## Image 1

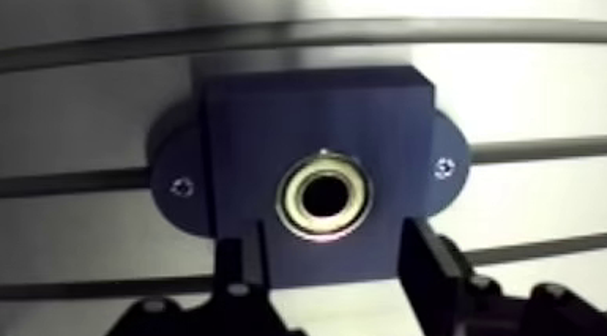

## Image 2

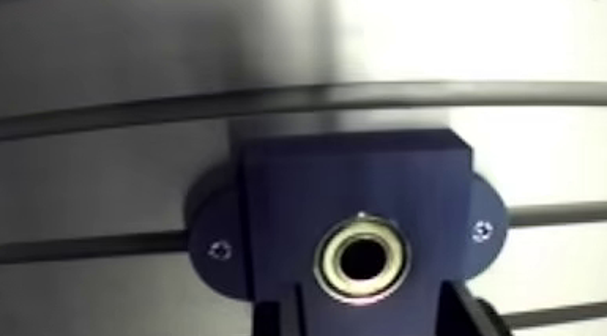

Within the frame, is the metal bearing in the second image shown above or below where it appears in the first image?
Below.

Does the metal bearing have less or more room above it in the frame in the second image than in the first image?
More.

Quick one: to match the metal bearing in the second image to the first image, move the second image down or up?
Up.

